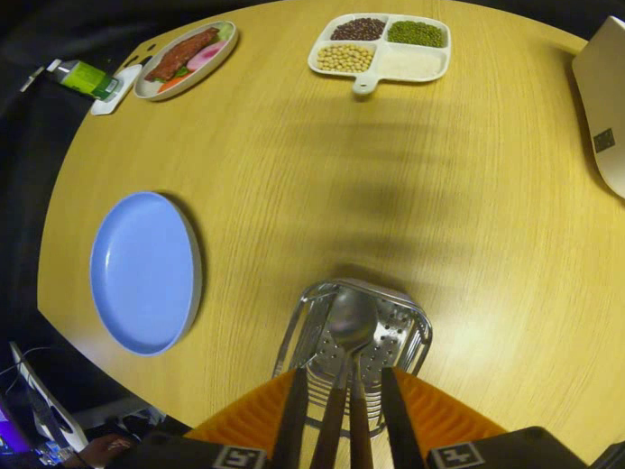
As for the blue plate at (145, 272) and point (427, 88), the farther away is the blue plate at (145, 272).
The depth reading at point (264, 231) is 282 mm.
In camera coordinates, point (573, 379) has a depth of 156 mm.
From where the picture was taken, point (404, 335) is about 206 mm away.
